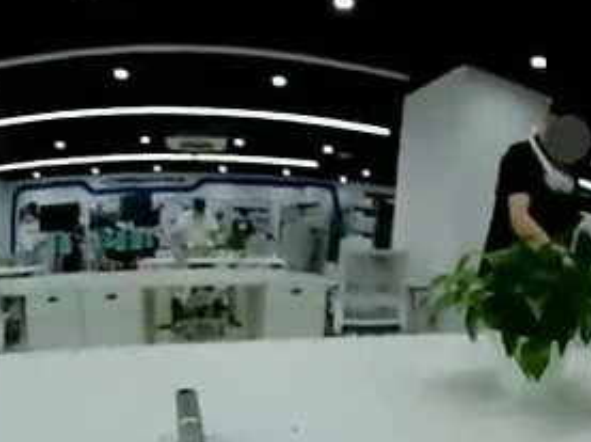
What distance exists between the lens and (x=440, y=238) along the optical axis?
3146 mm

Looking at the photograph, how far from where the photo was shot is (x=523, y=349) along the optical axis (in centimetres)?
66.9

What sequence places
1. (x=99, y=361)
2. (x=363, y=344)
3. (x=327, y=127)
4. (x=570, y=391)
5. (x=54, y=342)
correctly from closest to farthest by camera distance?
1. (x=570, y=391)
2. (x=99, y=361)
3. (x=363, y=344)
4. (x=54, y=342)
5. (x=327, y=127)

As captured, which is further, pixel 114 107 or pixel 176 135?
pixel 176 135

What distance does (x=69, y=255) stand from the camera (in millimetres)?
4986

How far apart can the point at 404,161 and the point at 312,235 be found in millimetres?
1054

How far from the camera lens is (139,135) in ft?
19.031

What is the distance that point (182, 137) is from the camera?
18.971ft

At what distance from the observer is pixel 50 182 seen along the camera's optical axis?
5.791 m

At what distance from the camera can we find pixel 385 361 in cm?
97.9

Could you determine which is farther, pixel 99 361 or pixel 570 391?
pixel 99 361

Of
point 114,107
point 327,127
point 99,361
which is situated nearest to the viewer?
point 99,361

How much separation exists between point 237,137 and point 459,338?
4929 mm

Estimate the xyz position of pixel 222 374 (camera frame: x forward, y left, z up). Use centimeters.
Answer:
(85.9, 15.3, -29.7)

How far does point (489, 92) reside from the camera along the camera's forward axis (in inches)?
121.12

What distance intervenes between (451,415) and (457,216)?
2.486m

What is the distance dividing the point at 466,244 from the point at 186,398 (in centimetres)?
271.6

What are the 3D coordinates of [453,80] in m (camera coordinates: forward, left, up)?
(3.227, -1.123, 1.143)

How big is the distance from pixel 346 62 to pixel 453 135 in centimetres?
121.6

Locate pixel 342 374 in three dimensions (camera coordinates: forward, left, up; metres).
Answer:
(0.874, -0.092, -0.312)

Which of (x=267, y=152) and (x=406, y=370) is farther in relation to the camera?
(x=267, y=152)

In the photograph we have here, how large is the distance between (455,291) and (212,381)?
495 millimetres

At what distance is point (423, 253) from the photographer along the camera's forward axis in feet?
10.967
